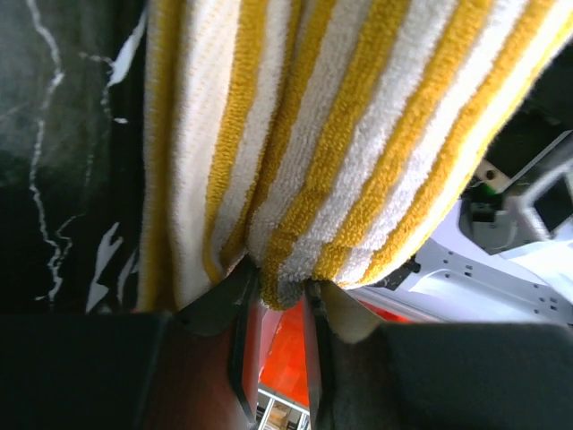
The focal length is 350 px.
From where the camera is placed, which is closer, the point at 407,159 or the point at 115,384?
the point at 115,384

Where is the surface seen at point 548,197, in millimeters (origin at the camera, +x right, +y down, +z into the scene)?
(134, -11, 177)

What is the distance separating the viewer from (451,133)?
90 mm

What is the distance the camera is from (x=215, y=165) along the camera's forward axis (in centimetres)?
9.5

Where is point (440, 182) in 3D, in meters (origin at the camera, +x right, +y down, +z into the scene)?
(0.043, -0.010, 0.099)

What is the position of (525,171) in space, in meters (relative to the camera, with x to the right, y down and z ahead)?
(0.131, -0.026, 0.191)

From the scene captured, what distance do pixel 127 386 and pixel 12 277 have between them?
0.151 ft

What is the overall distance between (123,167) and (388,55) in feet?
0.210

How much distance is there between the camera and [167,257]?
0.321 ft

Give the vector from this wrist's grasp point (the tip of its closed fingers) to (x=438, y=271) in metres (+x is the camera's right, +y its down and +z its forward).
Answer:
(0.186, 0.046, 0.276)

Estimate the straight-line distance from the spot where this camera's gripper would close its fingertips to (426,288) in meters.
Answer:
0.343

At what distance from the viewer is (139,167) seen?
0.273ft

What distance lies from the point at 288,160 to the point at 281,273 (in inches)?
1.59

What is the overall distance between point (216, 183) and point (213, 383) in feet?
0.188

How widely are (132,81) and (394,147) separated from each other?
6.3 centimetres

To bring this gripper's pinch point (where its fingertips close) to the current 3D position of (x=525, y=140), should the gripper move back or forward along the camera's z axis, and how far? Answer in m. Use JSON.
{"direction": "forward", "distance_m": 0.045}

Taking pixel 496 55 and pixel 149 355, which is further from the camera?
pixel 496 55

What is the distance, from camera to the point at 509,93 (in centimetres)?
8.5

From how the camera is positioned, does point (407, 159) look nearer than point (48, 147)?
No

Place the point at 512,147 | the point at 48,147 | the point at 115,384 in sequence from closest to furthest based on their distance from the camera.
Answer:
the point at 115,384 → the point at 48,147 → the point at 512,147

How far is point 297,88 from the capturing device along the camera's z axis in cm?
8.9

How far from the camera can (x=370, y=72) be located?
80 mm

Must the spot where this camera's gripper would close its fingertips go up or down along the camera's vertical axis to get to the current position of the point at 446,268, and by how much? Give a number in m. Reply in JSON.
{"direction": "down", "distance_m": 0.042}

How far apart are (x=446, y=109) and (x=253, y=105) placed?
0.048 m

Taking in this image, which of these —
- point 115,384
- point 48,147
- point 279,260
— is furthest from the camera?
point 279,260

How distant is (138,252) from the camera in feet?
0.313

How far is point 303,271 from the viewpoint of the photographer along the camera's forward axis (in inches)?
4.60
